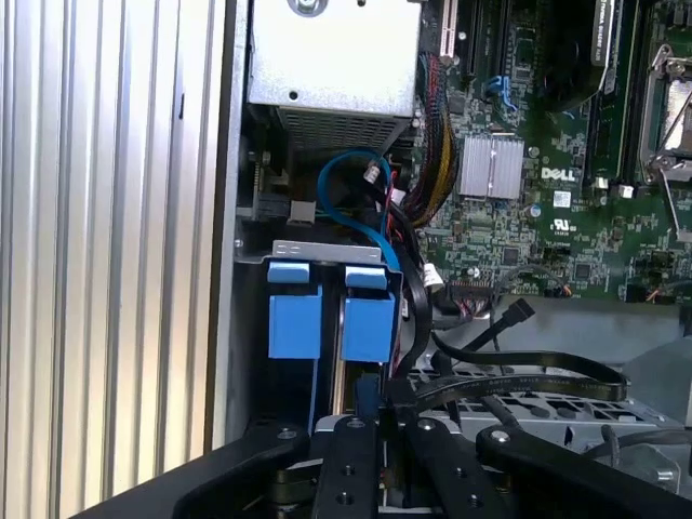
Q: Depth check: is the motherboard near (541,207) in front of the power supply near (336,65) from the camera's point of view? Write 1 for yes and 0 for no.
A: 0
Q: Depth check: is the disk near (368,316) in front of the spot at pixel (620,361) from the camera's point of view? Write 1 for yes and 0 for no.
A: 1
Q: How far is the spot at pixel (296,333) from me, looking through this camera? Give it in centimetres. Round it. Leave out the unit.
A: 17
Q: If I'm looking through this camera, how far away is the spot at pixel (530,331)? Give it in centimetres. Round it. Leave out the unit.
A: 34
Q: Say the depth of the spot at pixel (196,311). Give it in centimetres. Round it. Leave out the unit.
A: 32
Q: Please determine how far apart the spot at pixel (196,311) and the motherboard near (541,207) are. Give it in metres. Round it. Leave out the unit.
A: 0.27
